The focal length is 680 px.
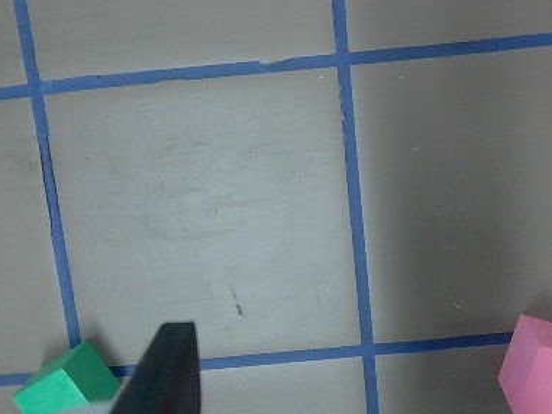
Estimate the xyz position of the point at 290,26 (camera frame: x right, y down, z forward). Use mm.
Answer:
(11, -136, 507)

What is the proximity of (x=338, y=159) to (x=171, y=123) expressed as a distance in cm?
13.2

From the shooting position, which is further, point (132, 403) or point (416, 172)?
point (416, 172)

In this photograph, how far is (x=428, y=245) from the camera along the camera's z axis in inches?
21.06

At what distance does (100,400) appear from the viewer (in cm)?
55.6

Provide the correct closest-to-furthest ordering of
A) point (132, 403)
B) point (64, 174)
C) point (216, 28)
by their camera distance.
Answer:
point (132, 403), point (216, 28), point (64, 174)

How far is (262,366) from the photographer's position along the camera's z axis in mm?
574

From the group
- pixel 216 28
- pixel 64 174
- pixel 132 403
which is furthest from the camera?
pixel 64 174

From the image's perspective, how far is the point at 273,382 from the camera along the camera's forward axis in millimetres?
576

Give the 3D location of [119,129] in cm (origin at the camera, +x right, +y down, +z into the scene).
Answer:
(-12.0, -6.1, 54.0)

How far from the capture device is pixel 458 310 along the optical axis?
1.787 ft

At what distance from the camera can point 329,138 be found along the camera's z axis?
0.523 meters

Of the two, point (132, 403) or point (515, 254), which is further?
point (515, 254)

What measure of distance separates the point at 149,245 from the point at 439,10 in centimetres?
29.2

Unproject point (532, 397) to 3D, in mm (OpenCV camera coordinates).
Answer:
(187, 139, 485)

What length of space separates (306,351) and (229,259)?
0.099 metres

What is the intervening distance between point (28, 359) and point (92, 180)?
0.538 feet

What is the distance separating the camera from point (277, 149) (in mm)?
530

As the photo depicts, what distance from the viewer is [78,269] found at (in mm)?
571

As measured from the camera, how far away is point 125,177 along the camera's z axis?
54.8 cm

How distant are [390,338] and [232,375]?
0.442ft

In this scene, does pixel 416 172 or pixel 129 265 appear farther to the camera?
pixel 129 265

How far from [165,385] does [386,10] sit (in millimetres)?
423
